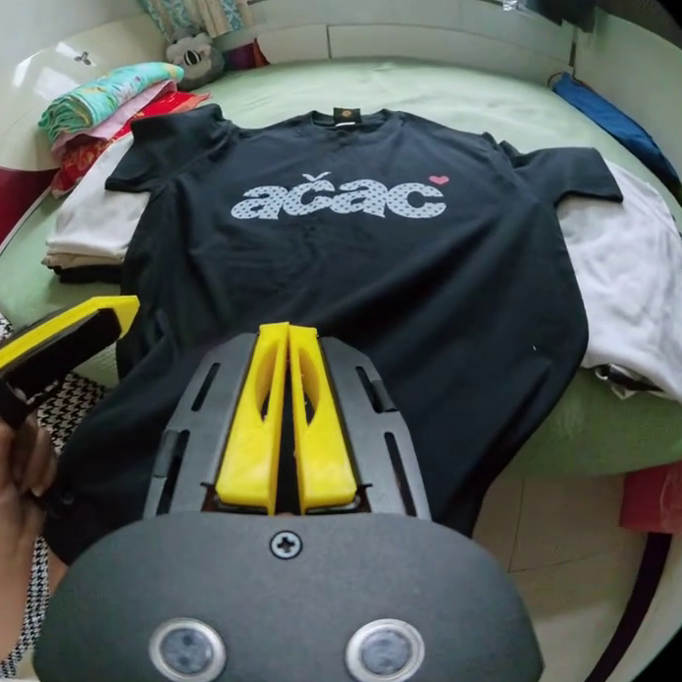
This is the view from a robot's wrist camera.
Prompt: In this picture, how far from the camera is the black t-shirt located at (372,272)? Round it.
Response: 29 cm

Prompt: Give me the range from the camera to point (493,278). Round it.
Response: 27 cm

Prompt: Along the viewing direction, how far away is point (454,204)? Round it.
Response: 32 cm

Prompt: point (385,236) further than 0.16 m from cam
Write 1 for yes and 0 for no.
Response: 1

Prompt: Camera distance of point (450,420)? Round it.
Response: 22 cm

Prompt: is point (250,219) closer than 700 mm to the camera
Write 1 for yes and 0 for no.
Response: 1

